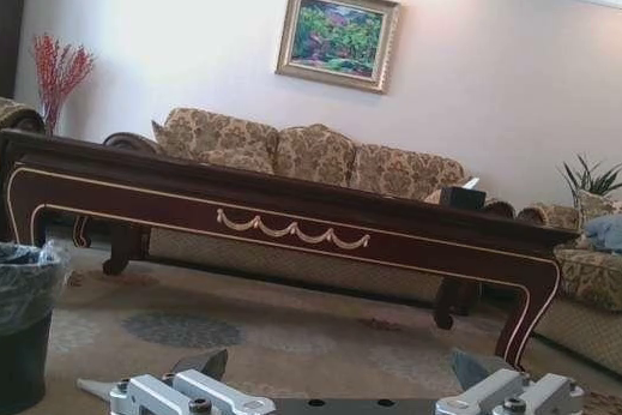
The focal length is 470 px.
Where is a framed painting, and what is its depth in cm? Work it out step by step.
Position in the image: (337, 31)
Edge pixels: (285, 27), (391, 47)
Span in the image = √((391 − 285)² + (47 − 27)²) = 108 px
Actual span ≈ 76.9 cm
Distance from the camera = focal length × actual span / span in the image = 470 × 76.9 / 108 = 334.7 cm
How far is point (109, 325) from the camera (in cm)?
134.9
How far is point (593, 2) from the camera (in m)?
3.41
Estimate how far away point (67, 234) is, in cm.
291.8
